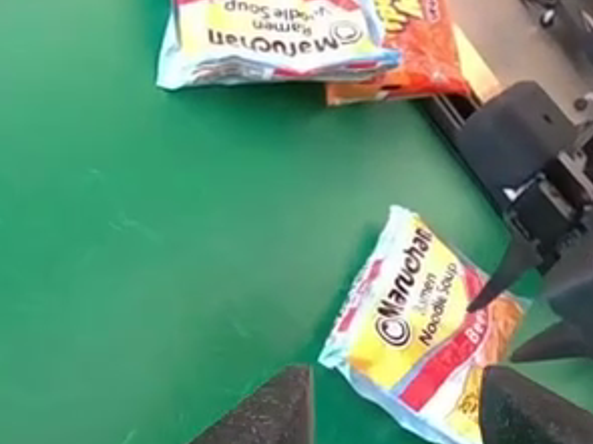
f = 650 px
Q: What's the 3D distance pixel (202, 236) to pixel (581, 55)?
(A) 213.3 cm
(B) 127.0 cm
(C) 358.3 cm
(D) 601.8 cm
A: (C)
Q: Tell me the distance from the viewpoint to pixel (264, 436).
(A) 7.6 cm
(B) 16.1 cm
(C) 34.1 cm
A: (A)
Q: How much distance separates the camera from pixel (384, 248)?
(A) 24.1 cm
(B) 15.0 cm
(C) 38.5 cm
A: (C)
